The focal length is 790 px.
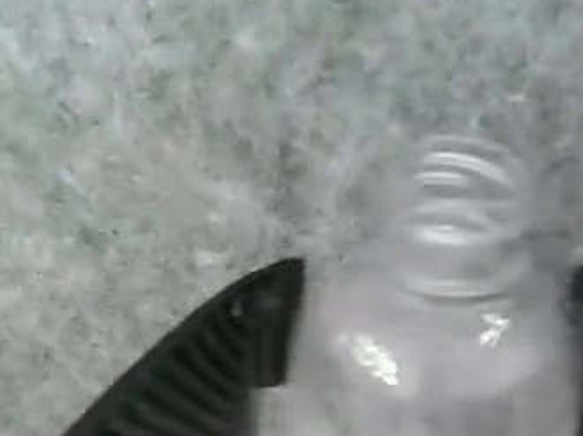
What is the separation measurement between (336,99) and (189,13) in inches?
0.98

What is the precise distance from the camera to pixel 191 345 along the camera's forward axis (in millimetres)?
116

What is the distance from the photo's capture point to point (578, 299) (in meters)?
0.121

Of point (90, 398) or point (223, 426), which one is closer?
point (223, 426)

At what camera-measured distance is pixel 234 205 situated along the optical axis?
0.445 feet

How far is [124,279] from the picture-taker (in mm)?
150

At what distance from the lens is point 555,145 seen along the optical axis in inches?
4.55

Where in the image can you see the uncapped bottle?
(424,343)

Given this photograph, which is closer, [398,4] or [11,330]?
[398,4]

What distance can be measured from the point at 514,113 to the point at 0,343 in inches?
4.29

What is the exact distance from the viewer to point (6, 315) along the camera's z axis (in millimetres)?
161

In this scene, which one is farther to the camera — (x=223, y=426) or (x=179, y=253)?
(x=179, y=253)

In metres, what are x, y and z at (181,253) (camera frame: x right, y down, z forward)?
(-0.019, 0.006, 0.144)

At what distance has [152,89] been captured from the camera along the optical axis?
128 millimetres

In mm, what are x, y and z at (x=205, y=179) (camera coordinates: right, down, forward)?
(-14, -6, 134)

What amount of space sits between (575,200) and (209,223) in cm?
6.1

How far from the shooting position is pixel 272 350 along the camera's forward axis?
4.73 inches
